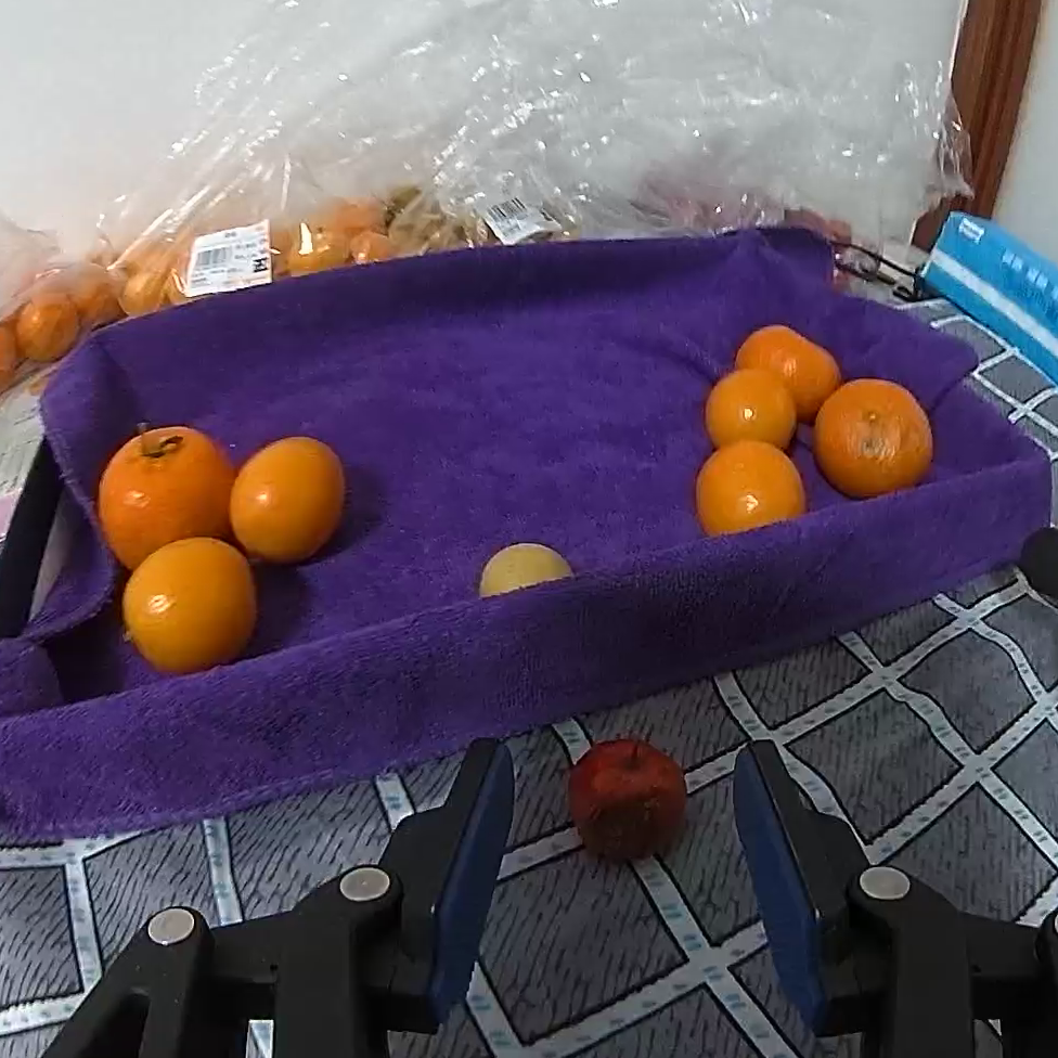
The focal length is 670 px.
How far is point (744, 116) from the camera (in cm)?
29.7
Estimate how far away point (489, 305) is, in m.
0.278
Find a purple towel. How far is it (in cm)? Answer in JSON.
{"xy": [527, 357], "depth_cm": 26.2}
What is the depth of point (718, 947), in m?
0.119
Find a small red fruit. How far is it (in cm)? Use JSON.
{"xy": [628, 797], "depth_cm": 12.4}
